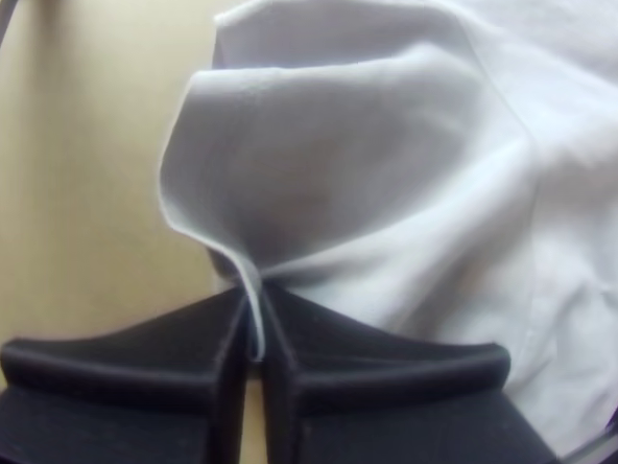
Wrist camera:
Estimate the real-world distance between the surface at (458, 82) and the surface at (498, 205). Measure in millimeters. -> 42 millimeters
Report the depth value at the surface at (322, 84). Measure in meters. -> 0.098 meters
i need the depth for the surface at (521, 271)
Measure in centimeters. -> 10.8 centimeters
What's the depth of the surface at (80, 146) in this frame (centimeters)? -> 11.7 centimeters
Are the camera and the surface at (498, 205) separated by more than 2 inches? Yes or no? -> yes
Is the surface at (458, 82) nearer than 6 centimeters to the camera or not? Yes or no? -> no
